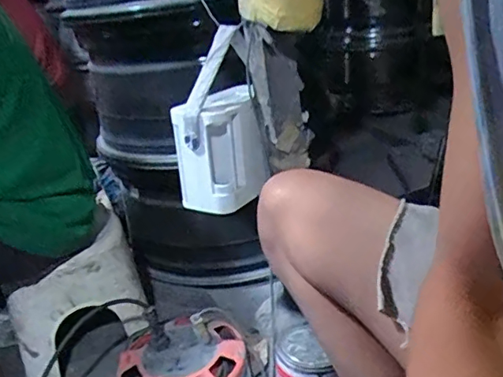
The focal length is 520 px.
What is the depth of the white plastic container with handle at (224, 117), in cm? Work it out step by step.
Endpoints: (219, 25), (244, 205)
Real size ≈ 27.5 cm
Apparent size = sqrt((244 - 219)^2 + (205 - 25)^2) = 182 px
Distance = focal length * real size / apparent size = 520 * 27.5 / 182 = 78.6 cm
